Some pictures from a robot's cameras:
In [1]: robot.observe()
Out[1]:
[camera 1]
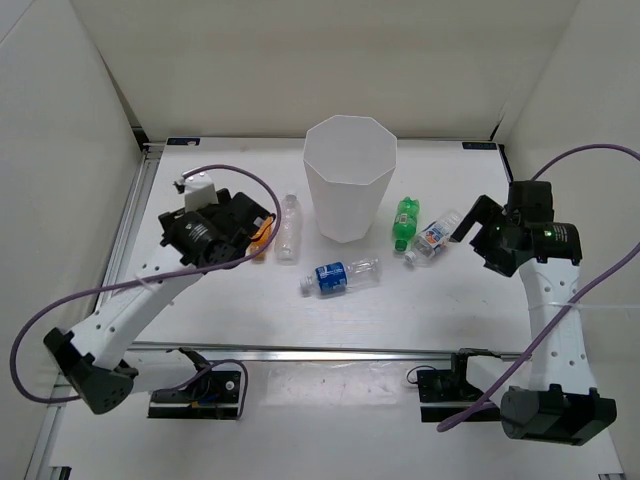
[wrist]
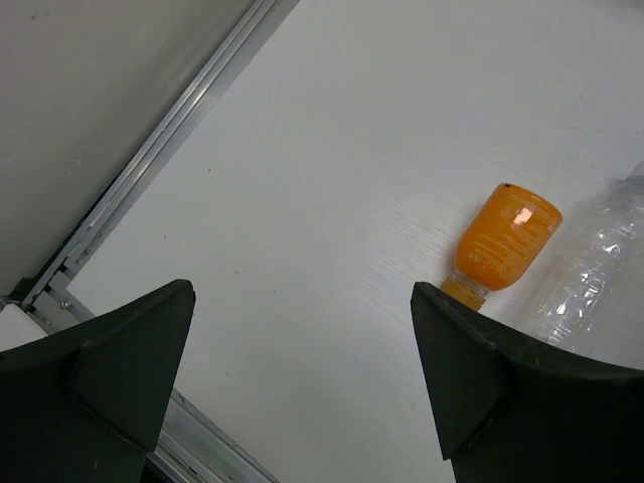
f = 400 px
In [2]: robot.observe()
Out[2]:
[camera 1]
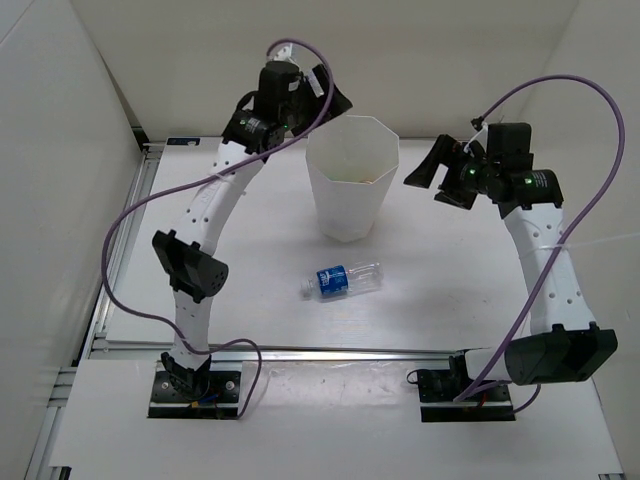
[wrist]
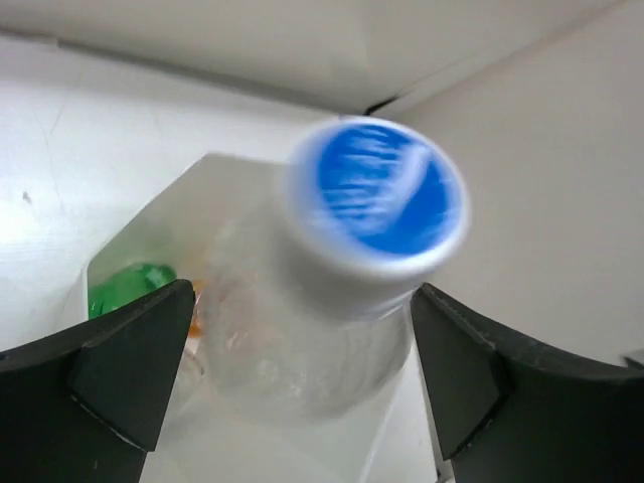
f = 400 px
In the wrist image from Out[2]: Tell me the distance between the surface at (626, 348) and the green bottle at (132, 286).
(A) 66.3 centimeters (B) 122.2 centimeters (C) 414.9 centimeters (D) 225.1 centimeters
A
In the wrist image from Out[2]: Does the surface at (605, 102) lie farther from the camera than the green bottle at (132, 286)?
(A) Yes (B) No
A
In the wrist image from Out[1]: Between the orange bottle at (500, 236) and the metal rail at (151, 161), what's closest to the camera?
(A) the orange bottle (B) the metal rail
A
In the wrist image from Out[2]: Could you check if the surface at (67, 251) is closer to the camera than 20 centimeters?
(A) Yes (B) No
B
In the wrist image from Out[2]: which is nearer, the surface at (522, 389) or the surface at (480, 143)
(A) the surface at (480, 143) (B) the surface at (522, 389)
B
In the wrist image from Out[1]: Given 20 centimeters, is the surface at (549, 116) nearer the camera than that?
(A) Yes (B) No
B
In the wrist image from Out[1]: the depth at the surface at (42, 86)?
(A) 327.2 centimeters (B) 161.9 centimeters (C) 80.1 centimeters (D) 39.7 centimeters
D
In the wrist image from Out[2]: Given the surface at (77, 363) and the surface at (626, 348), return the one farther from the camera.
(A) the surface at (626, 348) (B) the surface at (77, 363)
A
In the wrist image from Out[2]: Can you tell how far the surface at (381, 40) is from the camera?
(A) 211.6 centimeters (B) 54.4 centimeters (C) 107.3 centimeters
B
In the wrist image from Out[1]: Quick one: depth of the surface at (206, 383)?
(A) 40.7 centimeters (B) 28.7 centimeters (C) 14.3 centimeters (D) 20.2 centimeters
A
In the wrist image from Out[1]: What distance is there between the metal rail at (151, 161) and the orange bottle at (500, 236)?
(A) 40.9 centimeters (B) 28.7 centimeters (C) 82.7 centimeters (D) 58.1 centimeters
A
